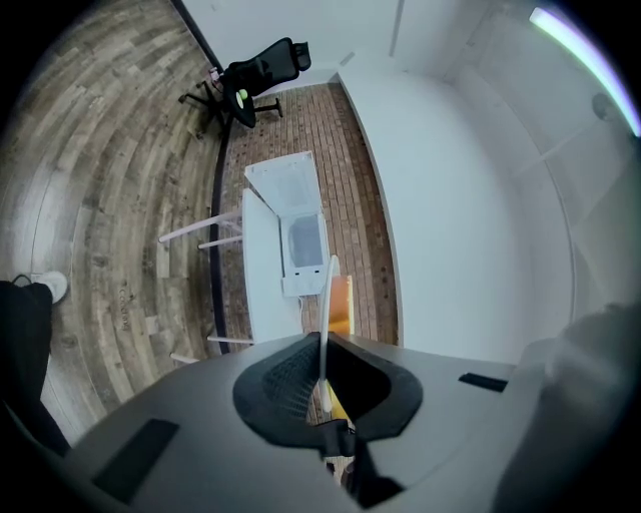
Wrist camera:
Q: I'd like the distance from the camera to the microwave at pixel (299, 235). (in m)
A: roughly 0.804 meters
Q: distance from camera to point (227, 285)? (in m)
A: roughly 1.087 meters
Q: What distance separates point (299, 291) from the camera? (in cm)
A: roughly 72.1 centimeters
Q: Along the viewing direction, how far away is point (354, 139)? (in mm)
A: roughly 1153 millimeters
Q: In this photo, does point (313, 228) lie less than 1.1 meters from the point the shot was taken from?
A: yes
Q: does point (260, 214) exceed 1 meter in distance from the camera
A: no
